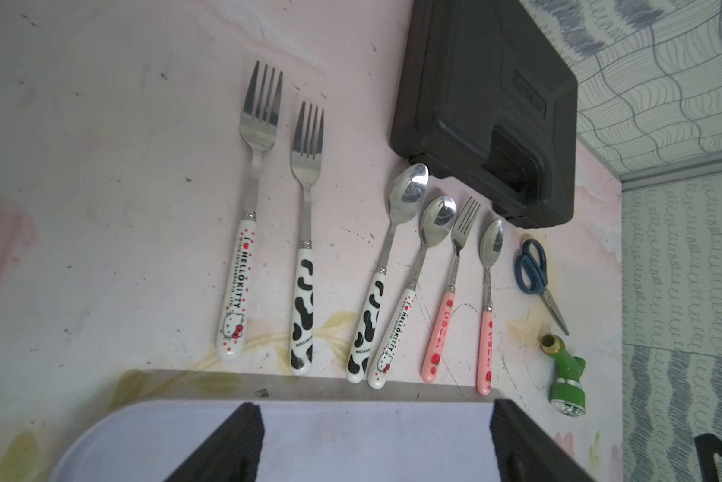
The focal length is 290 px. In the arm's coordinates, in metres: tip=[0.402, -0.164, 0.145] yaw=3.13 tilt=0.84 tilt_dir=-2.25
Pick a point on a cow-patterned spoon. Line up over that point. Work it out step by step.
Cow-patterned spoon: at (406, 195)
Spot straight below the gripper: (272, 358)
Error right in the picture ≈ 0.106 m
Error up in the picture ≈ 0.124 m
Picture right, in the arm's axes = (cos(yaw), sin(yaw)) = (cos(3.13), sin(3.13)) = (-1.000, 0.012)
Picture up, in the arm's axes = (-sin(yaw), cos(yaw)) = (-0.012, -1.000)
Move = error right · picture right + error up · picture up = 0.106 · (-1.000, 0.012) + 0.124 · (-0.012, -1.000) = (-0.107, -0.123) m
Goal = tip + move = (0.402, -0.164) + (-0.107, -0.123) = (0.295, -0.287) m
Distance to move = √((-0.107)² + (-0.123)²) = 0.163 m
Lined up to begin with (within 0.02 m)? 0.163 ≥ 0.02, so no
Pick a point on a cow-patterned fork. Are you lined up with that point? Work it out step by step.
Cow-patterned fork: at (305, 155)
Spot straight below the gripper: (272, 358)
Error right in the picture ≈ 0.016 m
Error up in the picture ≈ 0.141 m
Picture right, in the arm's axes = (cos(yaw), sin(yaw)) = (cos(3.13), sin(3.13)) = (-1.000, 0.012)
Picture up, in the arm's axes = (-sin(yaw), cos(yaw)) = (-0.012, -1.000)
Move = error right · picture right + error up · picture up = 0.016 · (-1.000, 0.012) + 0.141 · (-0.012, -1.000) = (-0.018, -0.141) m
Goal = tip + move = (0.402, -0.164) + (-0.018, -0.141) = (0.384, -0.305) m
Distance to move = √((-0.018)² + (-0.141)²) = 0.142 m
Lined up (within 0.02 m)? 0.142 ≥ 0.02, so no
